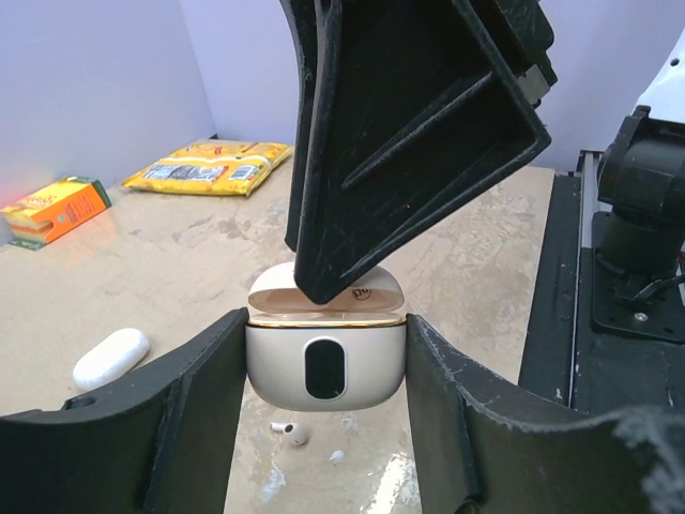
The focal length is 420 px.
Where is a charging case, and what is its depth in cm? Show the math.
Location: (332, 356)
Endpoints: (246, 336), (405, 336)
Apparent size = 405 - 246 = 159 px
Actual size ≈ 5.0 cm
Distance = focal length · actual size / apparent size = 420 · 5.0 / 159 = 13.2 cm
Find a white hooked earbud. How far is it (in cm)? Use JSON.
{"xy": [295, 434], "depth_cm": 29.8}
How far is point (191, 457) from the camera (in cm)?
8.9
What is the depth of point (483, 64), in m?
0.10
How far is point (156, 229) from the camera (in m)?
0.59
